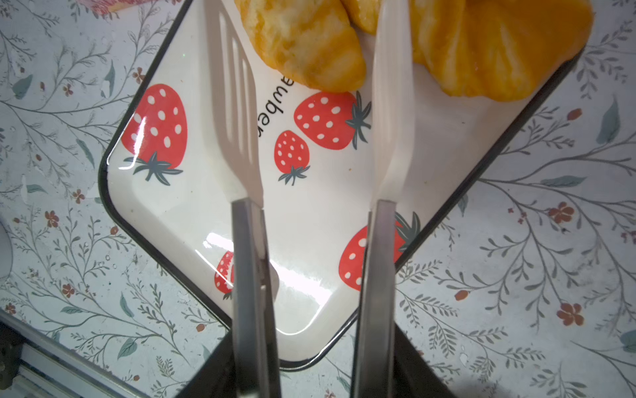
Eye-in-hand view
tool tip to the glossy golden-orange striped roll @ (301, 33) - 6.3 inches
TCP advance needed to reach the strawberry tray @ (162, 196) - 5.2 inches
the strawberry tray left/right from fingers - left 6.0 inches
